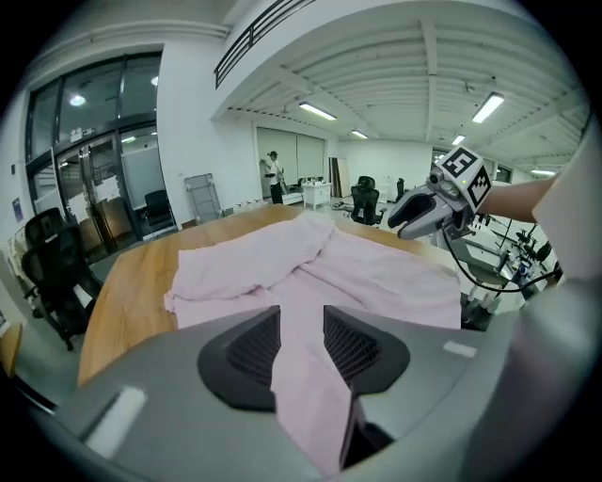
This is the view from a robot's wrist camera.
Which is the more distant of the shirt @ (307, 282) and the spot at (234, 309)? The shirt @ (307, 282)
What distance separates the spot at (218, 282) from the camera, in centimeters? 27.4 centimeters
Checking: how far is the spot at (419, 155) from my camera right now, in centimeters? 394.5 centimeters
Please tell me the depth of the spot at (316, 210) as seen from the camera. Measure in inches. 178.0 inches
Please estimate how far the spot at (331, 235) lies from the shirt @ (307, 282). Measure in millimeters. 232 millimeters
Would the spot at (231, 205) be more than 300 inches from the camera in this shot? No
